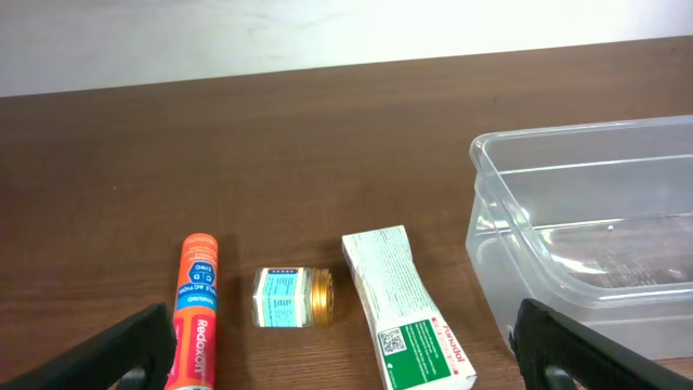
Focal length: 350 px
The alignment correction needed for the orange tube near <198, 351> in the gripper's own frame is 9.1 cm to the left and 10.7 cm down.
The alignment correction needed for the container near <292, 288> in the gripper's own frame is 3.6 cm to the left and 8.4 cm down.
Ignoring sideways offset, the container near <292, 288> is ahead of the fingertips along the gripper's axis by 10.9 cm.
